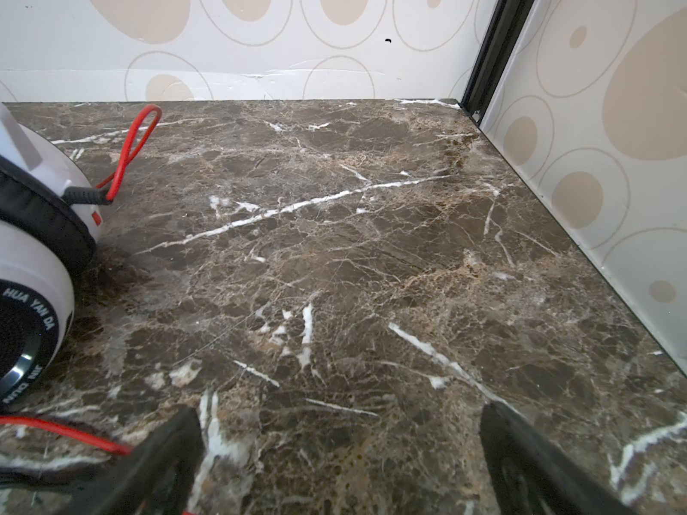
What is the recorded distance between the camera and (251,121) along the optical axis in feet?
1.063

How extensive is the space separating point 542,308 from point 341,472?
16.7 cm

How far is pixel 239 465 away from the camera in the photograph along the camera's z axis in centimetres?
14.0

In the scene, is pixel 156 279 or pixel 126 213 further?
pixel 126 213

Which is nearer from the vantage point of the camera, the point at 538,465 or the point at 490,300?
the point at 538,465

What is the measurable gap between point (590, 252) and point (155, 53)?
533 mm

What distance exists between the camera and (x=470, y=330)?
0.191m

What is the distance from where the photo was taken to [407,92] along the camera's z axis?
1.379 feet

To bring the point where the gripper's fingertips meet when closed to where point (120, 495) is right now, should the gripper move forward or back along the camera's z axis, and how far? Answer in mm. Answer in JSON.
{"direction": "back", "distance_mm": 33}

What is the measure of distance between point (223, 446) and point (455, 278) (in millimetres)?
174

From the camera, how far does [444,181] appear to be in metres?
0.283

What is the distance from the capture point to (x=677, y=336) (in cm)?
24.1

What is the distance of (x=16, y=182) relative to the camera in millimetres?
134

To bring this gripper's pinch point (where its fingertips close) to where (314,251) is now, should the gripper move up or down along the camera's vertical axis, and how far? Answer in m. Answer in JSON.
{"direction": "up", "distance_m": 0.053}

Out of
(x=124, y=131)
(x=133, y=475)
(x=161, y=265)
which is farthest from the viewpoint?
(x=124, y=131)

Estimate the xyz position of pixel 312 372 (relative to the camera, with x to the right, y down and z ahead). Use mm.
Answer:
(-17, 62, 168)

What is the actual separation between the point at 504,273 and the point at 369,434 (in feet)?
0.491

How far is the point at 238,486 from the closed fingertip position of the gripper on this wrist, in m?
0.080

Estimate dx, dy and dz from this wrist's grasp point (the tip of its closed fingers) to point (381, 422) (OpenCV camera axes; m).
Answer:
(0.022, 0.033, 0.060)

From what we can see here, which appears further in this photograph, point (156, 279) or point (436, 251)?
point (436, 251)

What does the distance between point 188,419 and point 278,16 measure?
39.8cm

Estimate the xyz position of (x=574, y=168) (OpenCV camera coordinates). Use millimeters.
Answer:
(251, -90, 313)

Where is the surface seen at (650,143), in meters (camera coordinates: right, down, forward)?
(0.263, -0.092, 0.247)

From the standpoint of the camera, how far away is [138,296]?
0.617 feet

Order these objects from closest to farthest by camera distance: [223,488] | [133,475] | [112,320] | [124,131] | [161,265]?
[133,475] → [223,488] → [112,320] → [161,265] → [124,131]

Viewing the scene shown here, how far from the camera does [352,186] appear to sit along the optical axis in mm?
269

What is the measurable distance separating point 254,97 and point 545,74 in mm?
360
